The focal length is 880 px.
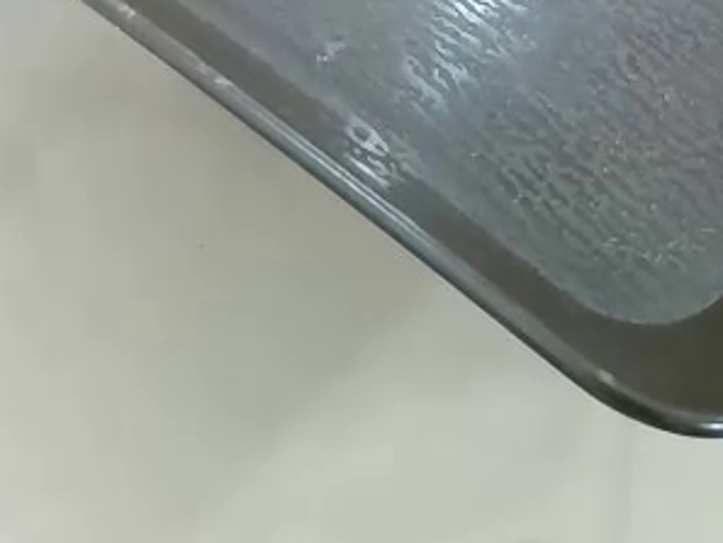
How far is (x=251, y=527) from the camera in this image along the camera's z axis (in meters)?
0.255

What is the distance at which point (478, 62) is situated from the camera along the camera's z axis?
0.166 m

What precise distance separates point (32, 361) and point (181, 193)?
7.2 cm

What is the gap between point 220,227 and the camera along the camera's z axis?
0.927ft

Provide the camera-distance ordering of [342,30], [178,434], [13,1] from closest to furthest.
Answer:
1. [342,30]
2. [178,434]
3. [13,1]

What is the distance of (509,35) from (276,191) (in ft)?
0.433

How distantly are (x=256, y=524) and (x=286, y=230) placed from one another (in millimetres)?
92

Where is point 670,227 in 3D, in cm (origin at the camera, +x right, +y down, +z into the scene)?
(5.5, -0.9, 15.2)

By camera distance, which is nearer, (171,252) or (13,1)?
(171,252)

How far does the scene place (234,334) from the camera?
27.2 cm

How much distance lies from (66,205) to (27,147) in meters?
0.029

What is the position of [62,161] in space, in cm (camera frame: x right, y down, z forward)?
(-10.3, -3.9, 29.1)

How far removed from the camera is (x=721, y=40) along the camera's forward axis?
0.168 m

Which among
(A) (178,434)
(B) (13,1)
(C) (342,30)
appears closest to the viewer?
(C) (342,30)

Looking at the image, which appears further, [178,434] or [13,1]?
[13,1]

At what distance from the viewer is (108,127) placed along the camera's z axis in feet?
0.966

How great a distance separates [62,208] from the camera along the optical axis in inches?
11.26

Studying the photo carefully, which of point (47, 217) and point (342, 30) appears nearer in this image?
point (342, 30)

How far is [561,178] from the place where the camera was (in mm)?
156

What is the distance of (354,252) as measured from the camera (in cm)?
27.9

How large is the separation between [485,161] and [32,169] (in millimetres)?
191

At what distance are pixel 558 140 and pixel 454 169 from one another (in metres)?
0.021

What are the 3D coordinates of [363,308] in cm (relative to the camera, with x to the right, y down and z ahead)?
(0.1, 1.1, 27.4)
